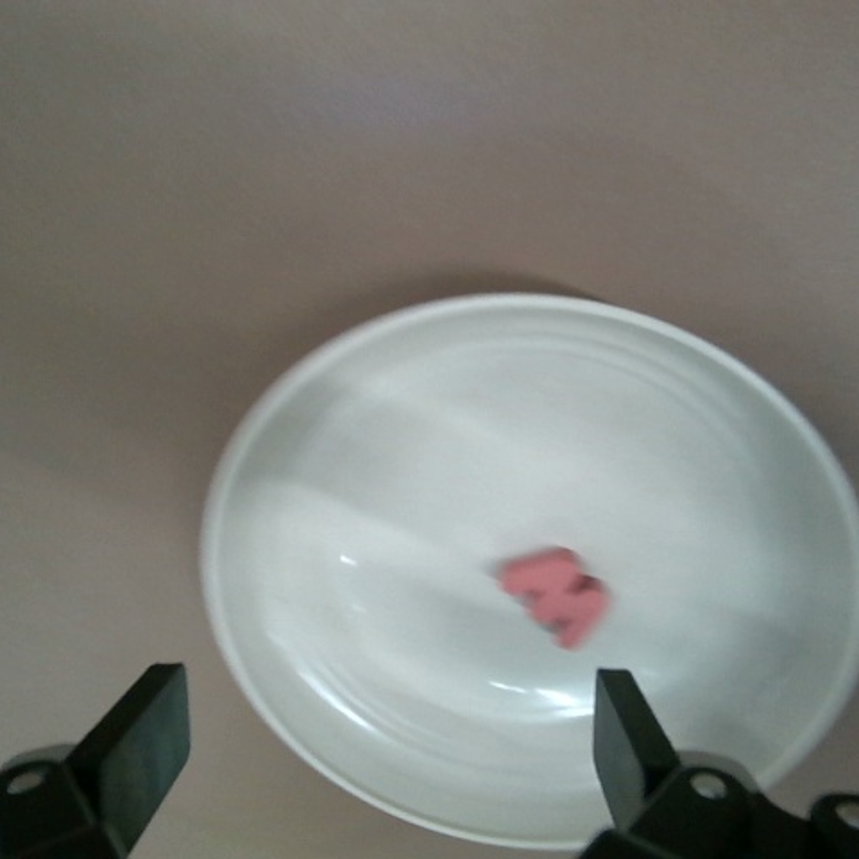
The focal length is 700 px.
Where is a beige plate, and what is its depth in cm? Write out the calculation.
Position in the image: (403, 464)
Edges: (228, 665), (838, 465)
Span in pixels = sqrt((838 - 228)**2 + (665 - 465)**2) = 642 px
Real span ~ 19.6 cm
Depth = focal length * real span / span in pixels = 700 * 19.6 / 642 = 21.4 cm
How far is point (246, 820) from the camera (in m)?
0.300
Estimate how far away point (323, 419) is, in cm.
20.9
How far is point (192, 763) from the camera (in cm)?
29.2
